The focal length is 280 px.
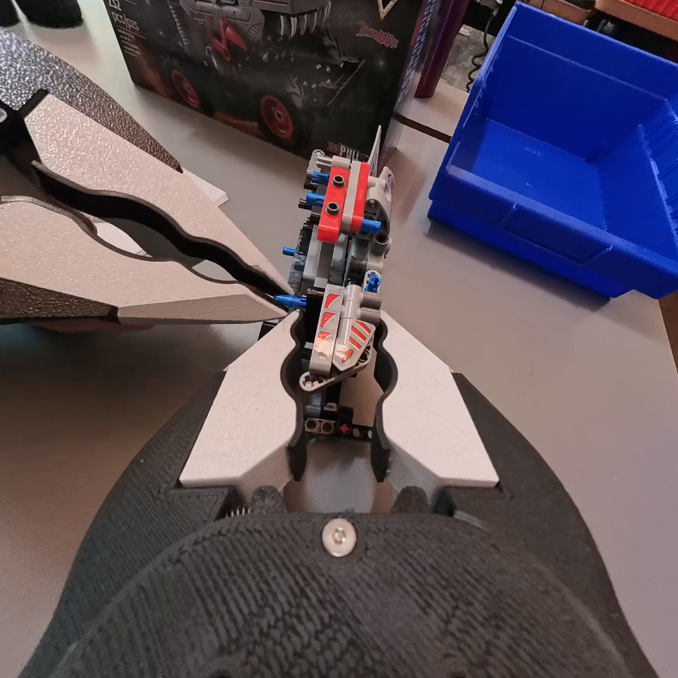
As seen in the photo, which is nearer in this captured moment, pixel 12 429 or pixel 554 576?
pixel 554 576

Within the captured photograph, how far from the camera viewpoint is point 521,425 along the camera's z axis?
184mm

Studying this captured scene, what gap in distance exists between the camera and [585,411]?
19.8 cm

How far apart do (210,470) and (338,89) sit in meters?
0.277

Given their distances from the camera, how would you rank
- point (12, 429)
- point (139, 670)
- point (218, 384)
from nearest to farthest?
1. point (139, 670)
2. point (218, 384)
3. point (12, 429)

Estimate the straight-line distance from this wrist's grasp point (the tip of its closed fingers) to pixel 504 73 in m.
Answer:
0.431

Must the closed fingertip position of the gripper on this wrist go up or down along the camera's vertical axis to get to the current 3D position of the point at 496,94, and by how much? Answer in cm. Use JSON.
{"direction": "up", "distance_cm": 30.6}

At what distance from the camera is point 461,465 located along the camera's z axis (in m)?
0.065

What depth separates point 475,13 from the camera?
119.9 centimetres

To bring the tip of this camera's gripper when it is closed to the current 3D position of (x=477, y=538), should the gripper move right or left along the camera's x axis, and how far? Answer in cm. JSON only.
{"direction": "right", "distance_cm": 2.4}

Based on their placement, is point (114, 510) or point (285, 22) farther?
point (285, 22)

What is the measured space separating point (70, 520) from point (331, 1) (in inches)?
12.83

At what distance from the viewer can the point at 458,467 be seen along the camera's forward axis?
0.213 ft

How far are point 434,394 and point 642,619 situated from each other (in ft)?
0.612

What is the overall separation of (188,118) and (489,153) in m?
0.340

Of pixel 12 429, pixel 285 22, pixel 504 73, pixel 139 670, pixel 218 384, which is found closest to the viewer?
pixel 139 670

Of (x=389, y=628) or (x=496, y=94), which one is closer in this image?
(x=389, y=628)

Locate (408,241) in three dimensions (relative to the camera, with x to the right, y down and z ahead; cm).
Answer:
(6.1, -8.6, 25.0)

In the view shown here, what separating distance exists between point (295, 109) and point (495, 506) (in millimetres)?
308

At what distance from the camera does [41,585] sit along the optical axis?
112 mm

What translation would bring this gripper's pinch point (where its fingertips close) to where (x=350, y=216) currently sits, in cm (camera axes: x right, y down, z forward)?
(0.4, -3.4, -4.1)

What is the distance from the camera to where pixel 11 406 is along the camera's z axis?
138mm

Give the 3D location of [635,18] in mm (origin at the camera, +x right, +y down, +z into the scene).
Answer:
(980, -1058, 941)

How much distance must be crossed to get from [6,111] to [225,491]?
0.424 ft

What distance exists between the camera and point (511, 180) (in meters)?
0.329

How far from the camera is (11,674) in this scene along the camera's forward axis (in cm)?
10.0

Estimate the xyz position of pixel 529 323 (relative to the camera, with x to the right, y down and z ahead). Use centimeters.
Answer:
(15.3, -1.2, 22.9)
